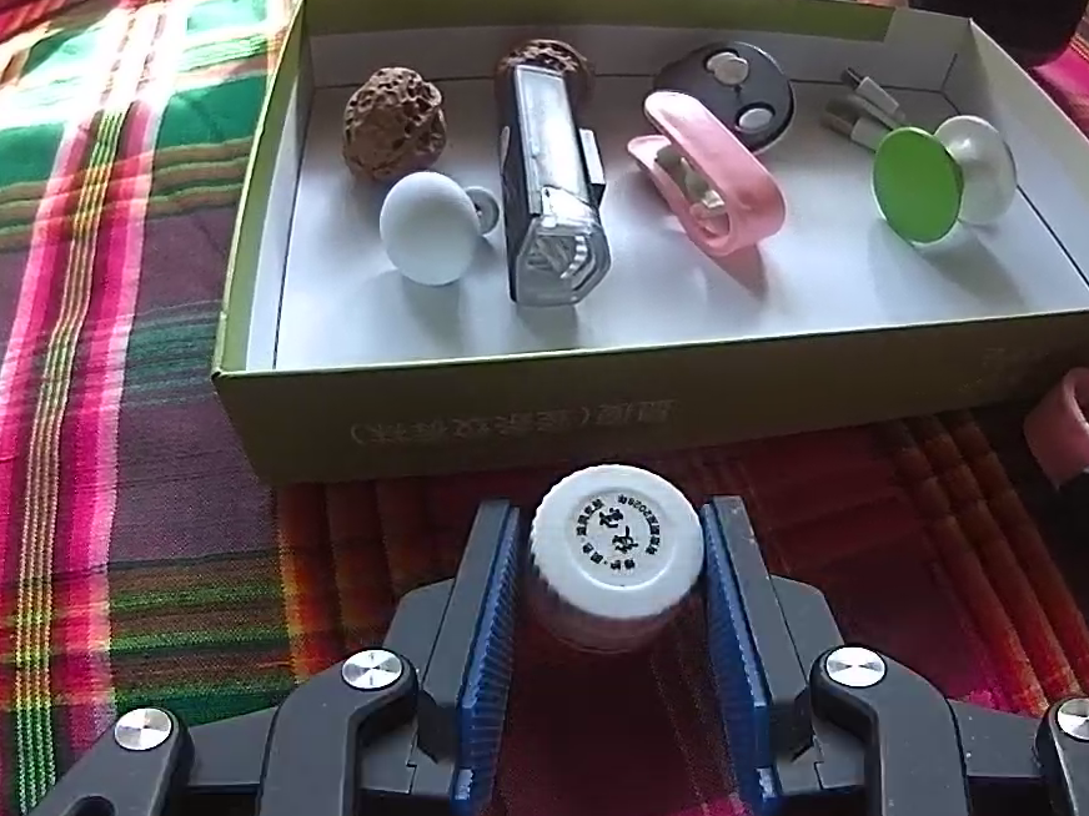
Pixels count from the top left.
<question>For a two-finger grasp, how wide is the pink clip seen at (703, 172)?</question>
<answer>around 0.026 m</answer>
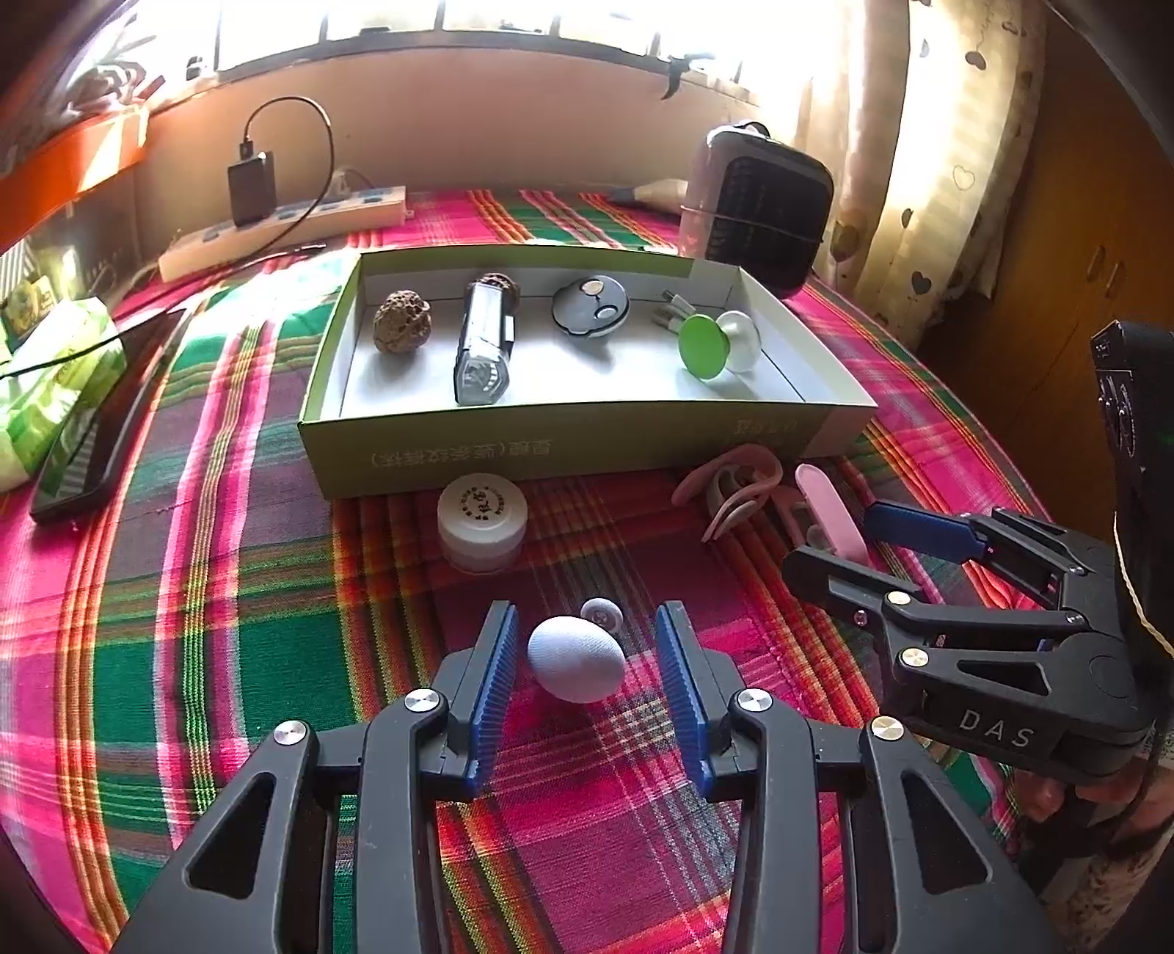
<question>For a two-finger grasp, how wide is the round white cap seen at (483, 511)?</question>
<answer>around 0.025 m</answer>
